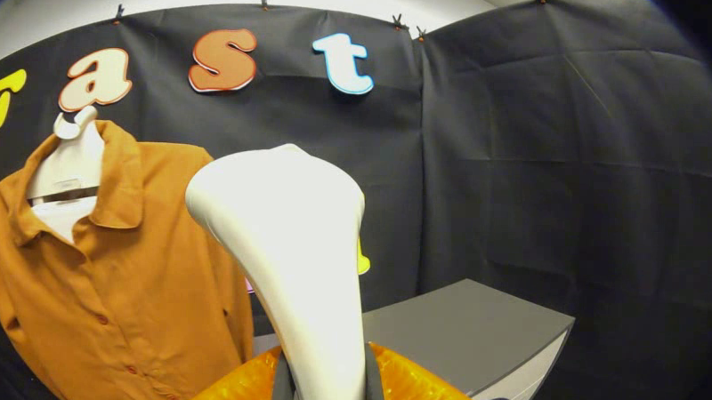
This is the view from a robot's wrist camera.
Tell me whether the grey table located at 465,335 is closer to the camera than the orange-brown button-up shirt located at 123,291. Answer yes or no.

no

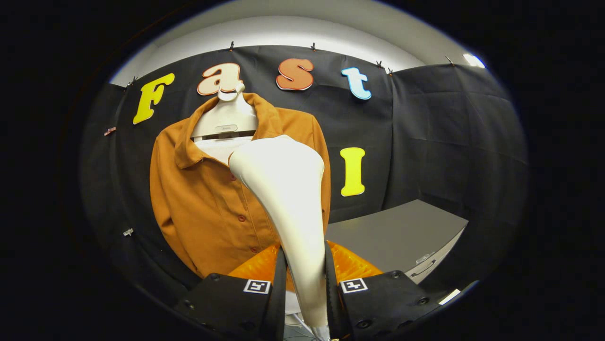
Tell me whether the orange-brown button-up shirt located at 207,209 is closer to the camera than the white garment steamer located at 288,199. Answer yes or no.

no

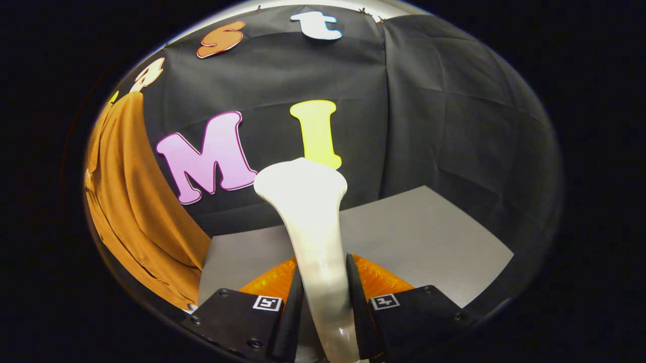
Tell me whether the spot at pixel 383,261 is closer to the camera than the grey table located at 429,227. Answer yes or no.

yes

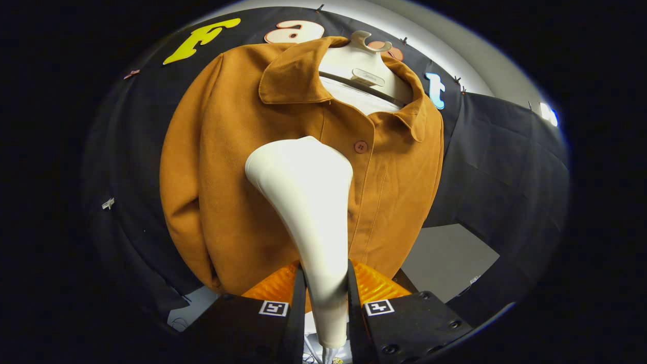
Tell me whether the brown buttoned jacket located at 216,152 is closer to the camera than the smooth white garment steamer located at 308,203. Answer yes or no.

no

